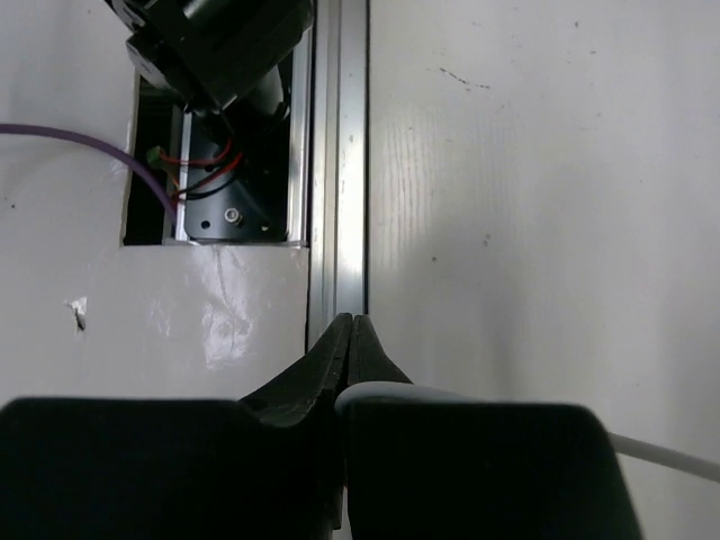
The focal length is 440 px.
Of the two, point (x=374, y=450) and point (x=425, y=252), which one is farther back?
point (x=425, y=252)
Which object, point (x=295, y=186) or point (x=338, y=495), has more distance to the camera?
point (x=295, y=186)
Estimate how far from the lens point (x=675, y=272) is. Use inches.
about 12.3 inches
